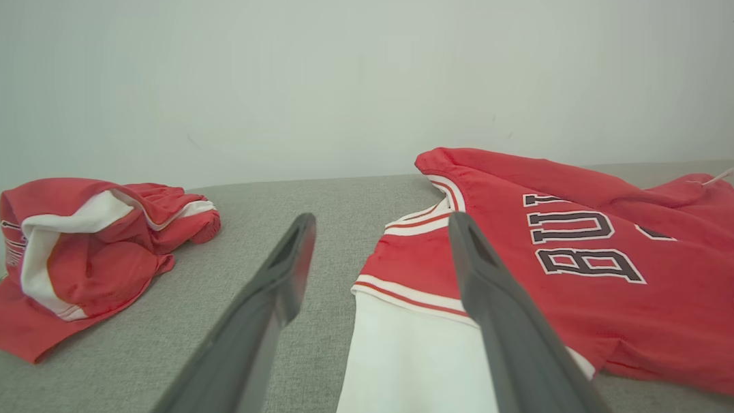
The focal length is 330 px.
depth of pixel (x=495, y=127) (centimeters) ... 59.9
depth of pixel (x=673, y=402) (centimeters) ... 17.4
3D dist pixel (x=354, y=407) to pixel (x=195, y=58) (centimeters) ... 58.6
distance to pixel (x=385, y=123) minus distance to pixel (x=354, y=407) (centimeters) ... 41.1
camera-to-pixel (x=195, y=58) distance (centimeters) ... 55.5
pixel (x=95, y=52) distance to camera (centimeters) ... 55.0
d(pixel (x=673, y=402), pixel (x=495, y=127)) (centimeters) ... 50.1
